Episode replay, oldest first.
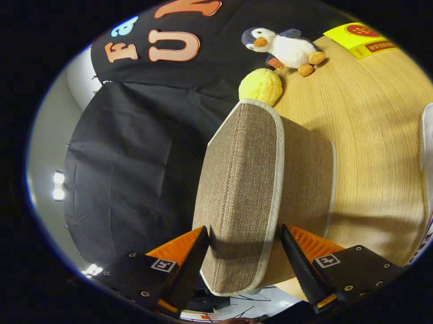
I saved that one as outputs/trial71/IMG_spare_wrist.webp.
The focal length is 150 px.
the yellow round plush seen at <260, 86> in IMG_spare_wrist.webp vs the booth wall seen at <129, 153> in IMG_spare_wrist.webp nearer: the yellow round plush
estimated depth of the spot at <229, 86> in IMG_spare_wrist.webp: 85.9 cm
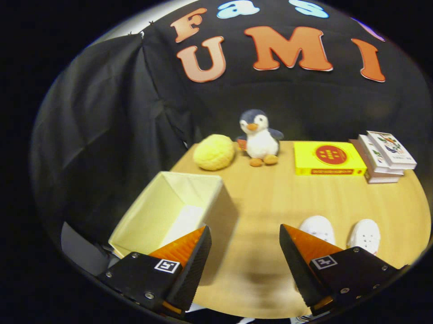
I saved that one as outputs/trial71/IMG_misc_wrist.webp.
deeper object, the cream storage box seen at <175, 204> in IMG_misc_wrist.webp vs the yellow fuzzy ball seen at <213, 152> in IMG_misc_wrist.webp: the yellow fuzzy ball
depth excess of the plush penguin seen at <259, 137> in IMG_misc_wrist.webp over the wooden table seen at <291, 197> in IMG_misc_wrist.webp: 12.2 cm
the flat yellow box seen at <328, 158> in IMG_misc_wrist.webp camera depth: 38.2 cm
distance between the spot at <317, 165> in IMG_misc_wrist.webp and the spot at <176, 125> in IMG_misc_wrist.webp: 89.4 cm
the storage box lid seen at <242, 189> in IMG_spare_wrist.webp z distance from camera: 11.9 cm
